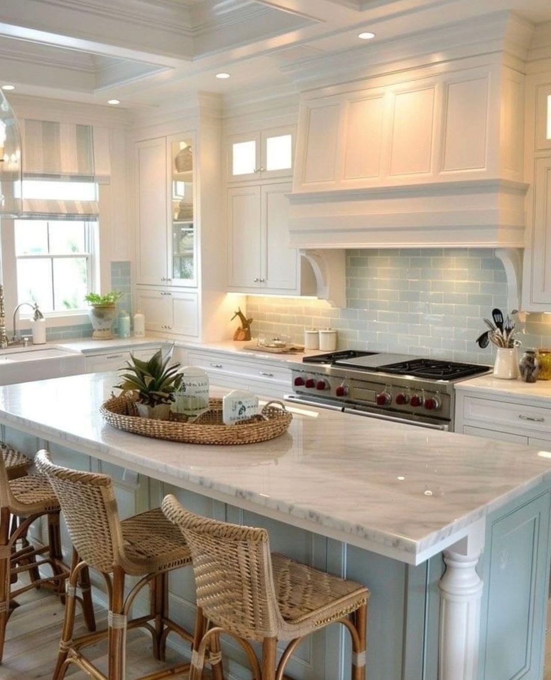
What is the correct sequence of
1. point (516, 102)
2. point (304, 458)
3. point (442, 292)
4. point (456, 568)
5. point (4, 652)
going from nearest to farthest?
point (456, 568), point (304, 458), point (4, 652), point (516, 102), point (442, 292)

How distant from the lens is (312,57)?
4449 mm

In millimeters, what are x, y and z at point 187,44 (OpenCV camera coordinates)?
(-540, -1817, 4535)

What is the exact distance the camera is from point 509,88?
3.82 m

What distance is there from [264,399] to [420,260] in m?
1.76

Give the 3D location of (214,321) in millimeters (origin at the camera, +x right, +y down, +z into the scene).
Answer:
(-477, -145, 5738)

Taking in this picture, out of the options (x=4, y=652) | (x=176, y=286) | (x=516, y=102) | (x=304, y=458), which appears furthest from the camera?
(x=176, y=286)

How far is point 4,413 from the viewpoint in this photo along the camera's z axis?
10.4 feet

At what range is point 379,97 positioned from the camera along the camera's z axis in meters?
4.29

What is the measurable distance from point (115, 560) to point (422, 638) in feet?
3.17

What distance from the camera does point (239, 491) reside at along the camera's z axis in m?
2.12

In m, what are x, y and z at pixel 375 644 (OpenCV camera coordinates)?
(0.30, 0.90, 2.20)

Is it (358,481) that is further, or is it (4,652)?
(4,652)

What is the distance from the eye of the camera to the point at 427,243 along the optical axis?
13.5 feet

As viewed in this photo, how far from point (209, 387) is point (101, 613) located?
1123 millimetres

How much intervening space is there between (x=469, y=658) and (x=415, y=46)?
3.20m

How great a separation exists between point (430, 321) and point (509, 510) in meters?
2.57

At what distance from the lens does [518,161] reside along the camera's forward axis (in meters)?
3.93

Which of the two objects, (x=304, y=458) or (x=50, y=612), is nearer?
(x=304, y=458)

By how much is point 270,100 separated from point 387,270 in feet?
4.80

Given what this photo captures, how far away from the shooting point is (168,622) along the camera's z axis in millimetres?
2807

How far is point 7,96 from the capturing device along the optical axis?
538 cm

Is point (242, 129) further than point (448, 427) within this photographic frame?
Yes
